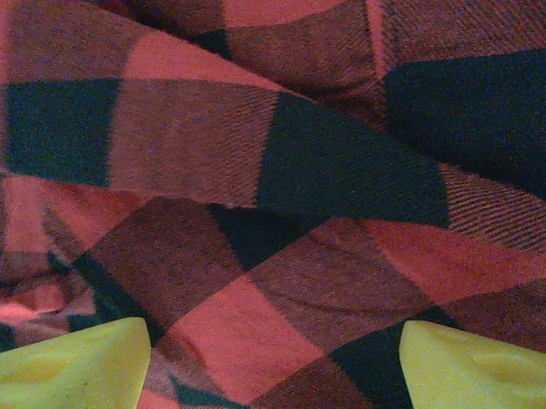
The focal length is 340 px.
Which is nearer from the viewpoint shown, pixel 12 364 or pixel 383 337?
pixel 12 364

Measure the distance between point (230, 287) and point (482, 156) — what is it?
80 millimetres

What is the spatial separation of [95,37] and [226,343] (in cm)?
10.0

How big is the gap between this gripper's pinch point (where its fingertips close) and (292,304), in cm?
1.4

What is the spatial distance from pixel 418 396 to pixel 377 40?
3.52 inches

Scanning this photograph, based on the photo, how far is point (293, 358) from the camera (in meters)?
0.111

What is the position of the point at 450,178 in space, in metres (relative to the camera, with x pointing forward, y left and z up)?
(0.077, -0.041, 0.007)

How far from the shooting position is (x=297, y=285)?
0.103m

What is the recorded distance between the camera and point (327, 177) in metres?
0.077

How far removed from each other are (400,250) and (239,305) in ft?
0.175

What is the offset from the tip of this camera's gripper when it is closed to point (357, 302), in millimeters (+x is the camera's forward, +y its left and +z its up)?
(6, -24, 8)

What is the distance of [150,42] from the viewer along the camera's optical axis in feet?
0.281

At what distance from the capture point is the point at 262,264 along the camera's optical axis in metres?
0.104

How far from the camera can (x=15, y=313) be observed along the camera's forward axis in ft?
0.546

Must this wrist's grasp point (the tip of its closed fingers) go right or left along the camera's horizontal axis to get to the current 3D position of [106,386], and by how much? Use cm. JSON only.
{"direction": "left", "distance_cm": 3.7}

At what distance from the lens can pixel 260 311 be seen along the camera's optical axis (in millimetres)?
108

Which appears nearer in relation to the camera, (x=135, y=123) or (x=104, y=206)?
(x=135, y=123)

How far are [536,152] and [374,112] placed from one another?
3.7 centimetres

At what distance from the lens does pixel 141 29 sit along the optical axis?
0.289ft

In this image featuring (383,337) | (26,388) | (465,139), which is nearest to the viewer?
(26,388)

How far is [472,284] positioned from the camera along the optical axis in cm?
8.7

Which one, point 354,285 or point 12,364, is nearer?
point 12,364

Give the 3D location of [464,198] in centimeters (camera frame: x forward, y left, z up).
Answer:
(7.5, -4.3, 0.2)

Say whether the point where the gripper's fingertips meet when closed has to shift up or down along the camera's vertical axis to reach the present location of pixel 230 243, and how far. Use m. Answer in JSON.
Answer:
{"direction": "up", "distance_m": 0.025}

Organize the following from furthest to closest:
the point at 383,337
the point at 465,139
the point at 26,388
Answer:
the point at 383,337
the point at 465,139
the point at 26,388

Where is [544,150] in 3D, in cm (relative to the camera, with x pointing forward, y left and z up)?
(7.3, -6.0, 1.3)

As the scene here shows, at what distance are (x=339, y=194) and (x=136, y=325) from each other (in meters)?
0.061
